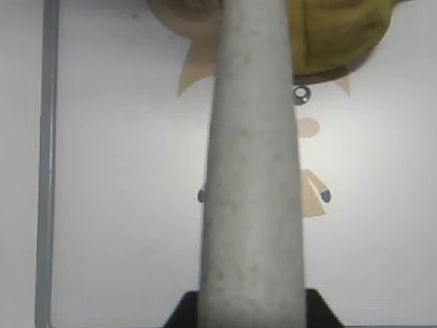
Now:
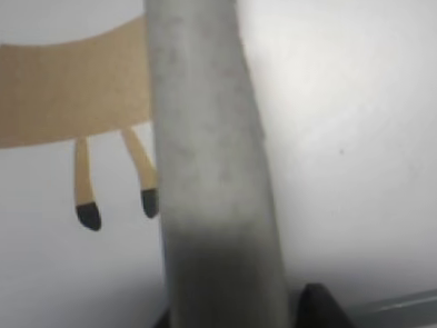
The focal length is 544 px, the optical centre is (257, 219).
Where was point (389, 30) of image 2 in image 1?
[395, 204]
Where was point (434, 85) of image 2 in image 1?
[410, 231]
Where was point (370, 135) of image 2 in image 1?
[380, 246]
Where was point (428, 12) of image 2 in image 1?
[412, 201]
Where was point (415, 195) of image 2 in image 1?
[394, 276]
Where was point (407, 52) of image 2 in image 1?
[401, 215]
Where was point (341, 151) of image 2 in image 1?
[366, 250]
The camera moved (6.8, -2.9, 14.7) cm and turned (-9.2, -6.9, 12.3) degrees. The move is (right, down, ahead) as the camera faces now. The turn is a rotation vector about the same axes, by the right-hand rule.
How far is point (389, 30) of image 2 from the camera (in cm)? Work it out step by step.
Match in image 1: (395, 204)
Lens distortion: small
Without the rotation = (395, 204) rotated by (9.2, 6.9, -12.3) degrees = (454, 75)
Disparity in x = 454 - 389 = 65 px
Pixels from centre = 454 - 257 = 197 px
Depth = (focal length * move right - pixels from centre * move ahead) / disparity = (544 * 6.8 - 197 * 14.7) / 65 = (3699.2 - 2895.9) / 65 = 803.3 / 65 = 12.4 cm
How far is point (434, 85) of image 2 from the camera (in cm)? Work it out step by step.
Match in image 1: (410, 231)
Lens distortion: small
Without the rotation = (410, 231) rotated by (9.2, 6.9, -12.3) degrees = (475, 100)
Disparity in x = 475 - 434 = 41 px
Pixels from centre = 475 - 257 = 218 px
Depth = (focal length * move right - pixels from centre * move ahead) / disparity = (544 * 6.8 - 218 * 14.7) / 41 = (3699.2 - 3204.6) / 41 = 494.6 / 41 = 12.1 cm
